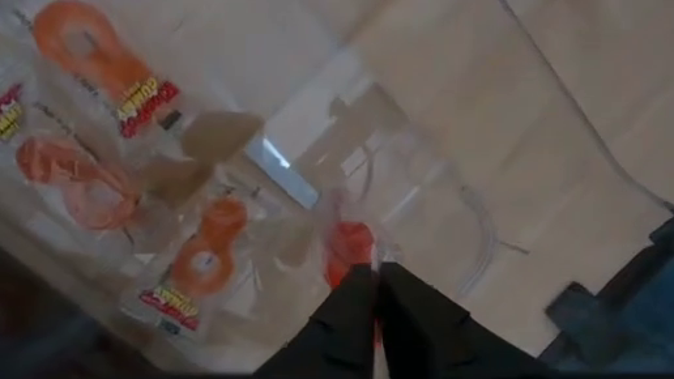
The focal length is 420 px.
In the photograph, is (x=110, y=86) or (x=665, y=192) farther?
(x=665, y=192)

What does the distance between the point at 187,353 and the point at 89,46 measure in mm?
134

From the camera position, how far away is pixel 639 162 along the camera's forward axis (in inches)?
9.36

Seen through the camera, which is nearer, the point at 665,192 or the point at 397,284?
the point at 397,284

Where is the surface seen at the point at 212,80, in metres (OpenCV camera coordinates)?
(-0.052, -0.045, 0.176)

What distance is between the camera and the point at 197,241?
0.181m

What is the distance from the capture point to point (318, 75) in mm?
187

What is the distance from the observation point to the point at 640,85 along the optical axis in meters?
0.231

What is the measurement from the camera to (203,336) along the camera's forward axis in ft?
0.613

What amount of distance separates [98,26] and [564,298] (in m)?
0.262

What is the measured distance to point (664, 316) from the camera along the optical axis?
0.838 ft

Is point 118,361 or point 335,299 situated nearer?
point 335,299

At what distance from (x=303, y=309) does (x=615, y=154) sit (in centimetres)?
18.8

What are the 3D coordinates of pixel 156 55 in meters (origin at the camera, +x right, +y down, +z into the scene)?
(-0.072, -0.053, 0.169)

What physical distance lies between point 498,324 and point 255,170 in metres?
0.154

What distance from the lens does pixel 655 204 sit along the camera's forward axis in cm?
24.5

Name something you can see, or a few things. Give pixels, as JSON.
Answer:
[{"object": "small red-orange sweet", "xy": [349, 243]}]

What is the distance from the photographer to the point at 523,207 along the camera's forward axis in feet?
0.728
